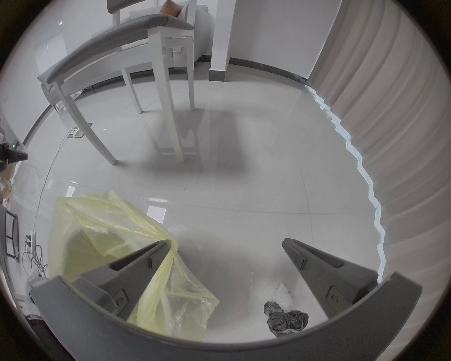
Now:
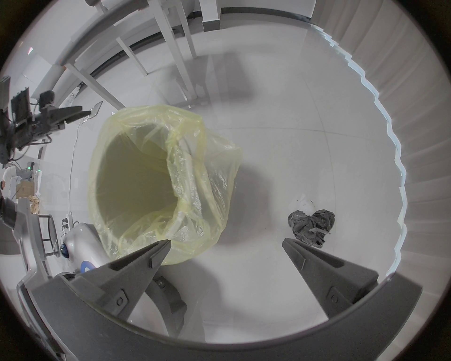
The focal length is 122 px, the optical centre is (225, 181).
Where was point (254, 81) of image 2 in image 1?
[247, 152]
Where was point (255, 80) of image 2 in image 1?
[248, 151]
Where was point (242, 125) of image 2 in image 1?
[228, 205]
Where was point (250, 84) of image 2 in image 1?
[243, 156]
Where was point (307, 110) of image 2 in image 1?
[296, 190]
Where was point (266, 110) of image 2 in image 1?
[255, 190]
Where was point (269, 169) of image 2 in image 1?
[249, 258]
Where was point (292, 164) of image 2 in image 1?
[274, 253]
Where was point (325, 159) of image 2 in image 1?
[308, 244]
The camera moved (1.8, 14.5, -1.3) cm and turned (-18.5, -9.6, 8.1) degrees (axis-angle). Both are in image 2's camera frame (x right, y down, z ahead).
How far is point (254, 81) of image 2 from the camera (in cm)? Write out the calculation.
Match in image 1: (247, 152)
Lens distortion: too large to triangulate
Depth by eye ≈ 44.2 cm
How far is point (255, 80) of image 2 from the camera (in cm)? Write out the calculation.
Match in image 1: (248, 151)
Lens distortion: too large to triangulate
Depth by eye ≈ 44.3 cm
